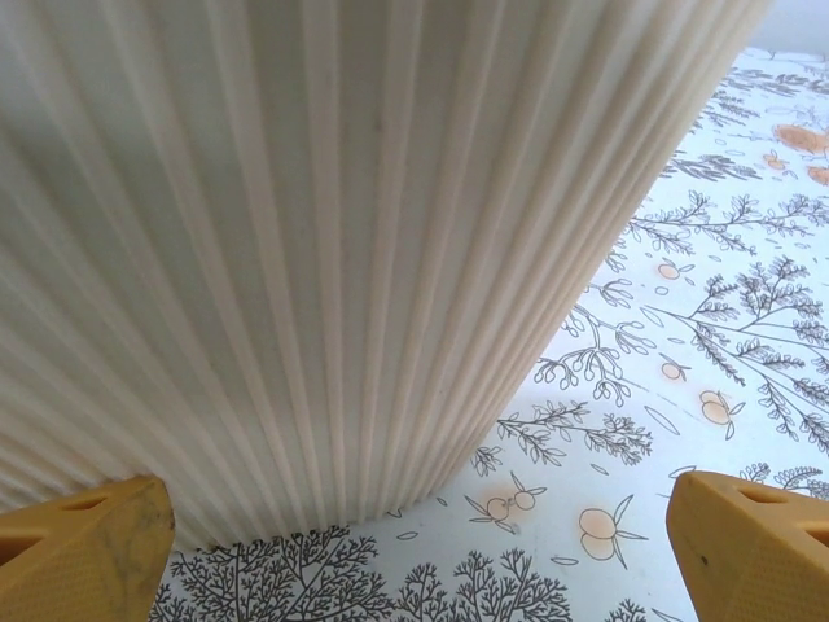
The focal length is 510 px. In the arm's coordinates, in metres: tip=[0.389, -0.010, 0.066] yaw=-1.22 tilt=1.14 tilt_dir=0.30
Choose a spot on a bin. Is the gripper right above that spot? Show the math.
Bin: pixel (324, 259)
Where the gripper would land: (398, 578)
Gap right in the picture ≈ -0.016 m
Gap up in the picture ≈ 0.011 m
Picture right, in the arm's axes = (cos(yaw), sin(yaw)) = (cos(-1.22), sin(-1.22)) = (0.344, -0.939)
Picture up, in the arm's axes = (-sin(yaw), cos(yaw)) = (0.939, 0.344)
Move = gap right · picture right + gap up · picture up = -0.016 · (0.344, -0.939) + 0.011 · (0.939, 0.344) = (0.005, 0.019) m
New position = tip + move = (0.389, -0.010) + (0.005, 0.019) = (0.394, 0.009) m
Length of the move = √(0.005² + 0.019²) = 0.01965 m
Lined up (within 0.02 m)? 0.01965 < 0.02, so yes
